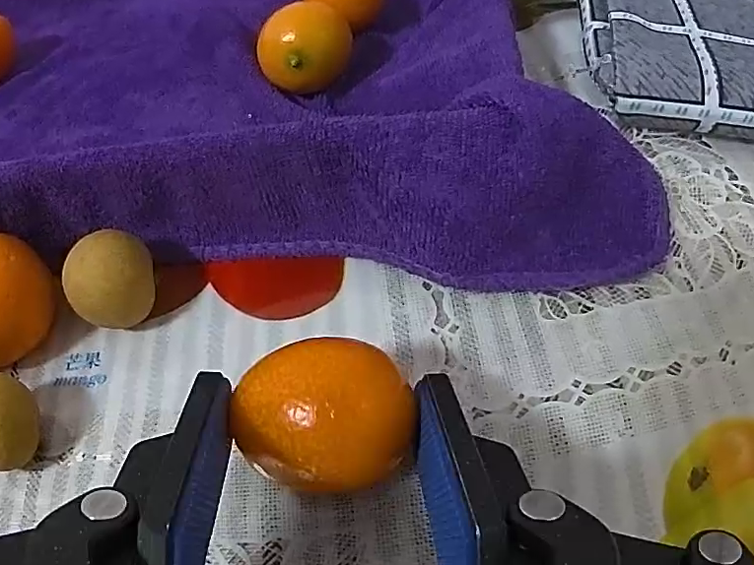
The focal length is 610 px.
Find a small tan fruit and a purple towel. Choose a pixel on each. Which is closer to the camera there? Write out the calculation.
Small tan fruit: pixel (110, 282), depth ≈ 15.0 cm
Purple towel: pixel (138, 114), depth ≈ 22.6 cm
Depths: 15.0 < 22.6
Closer: small tan fruit
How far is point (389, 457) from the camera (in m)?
0.105
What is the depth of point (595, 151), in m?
0.137
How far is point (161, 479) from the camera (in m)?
0.081
